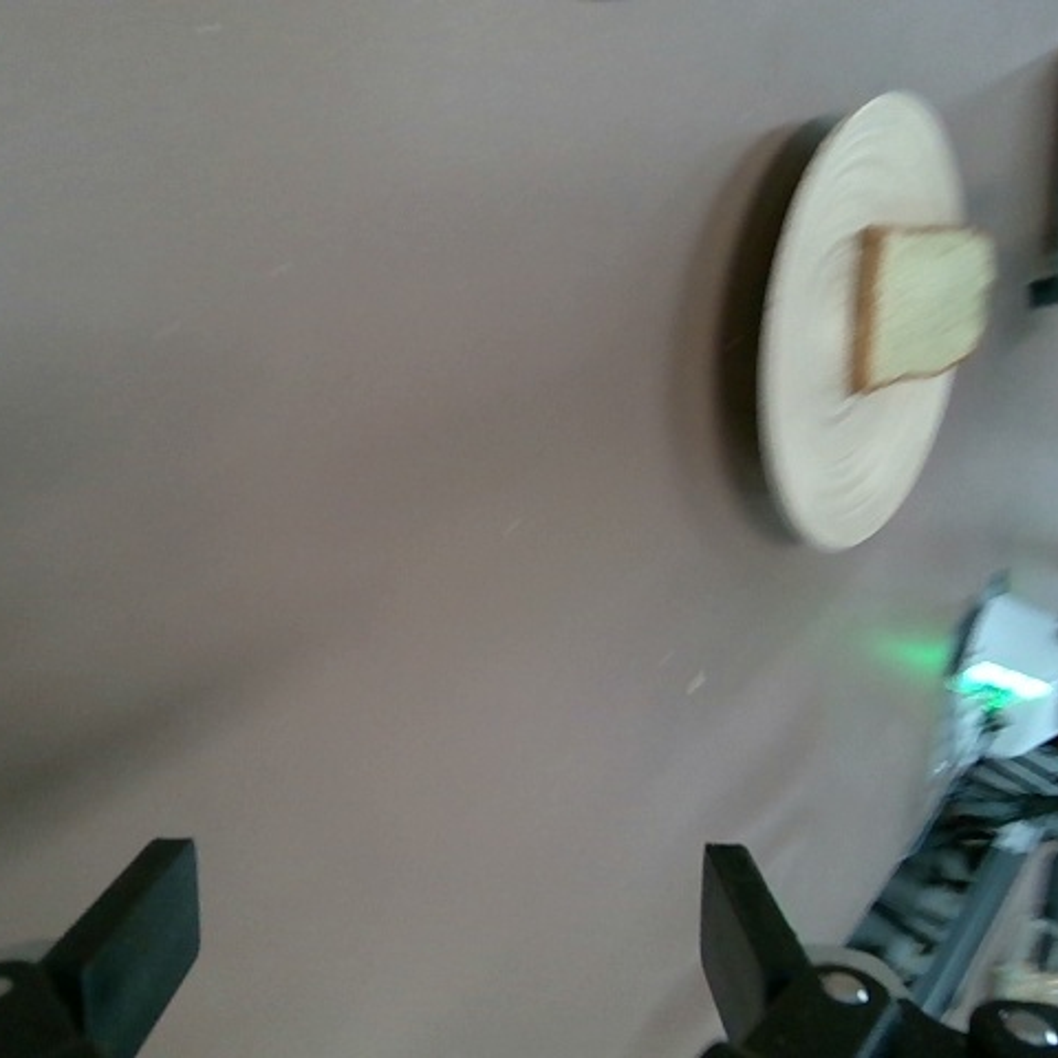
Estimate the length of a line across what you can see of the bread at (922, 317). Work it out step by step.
Physical size: about 10.6 cm
Endpoints: (922, 228), (922, 378)
Size in the image = 378 - 228 = 150 px
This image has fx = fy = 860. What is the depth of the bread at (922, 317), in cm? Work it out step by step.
Depth = focal length * physical size / size in the image = 860 * 10.6 / 150 = 60.8 cm
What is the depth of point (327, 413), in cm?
33.0
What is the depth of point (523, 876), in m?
0.479
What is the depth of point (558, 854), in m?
0.500
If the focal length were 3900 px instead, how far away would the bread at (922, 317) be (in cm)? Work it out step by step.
Depth = focal length * physical size / size in the image = 3900 * 10.6 / 150 = 275.6 cm
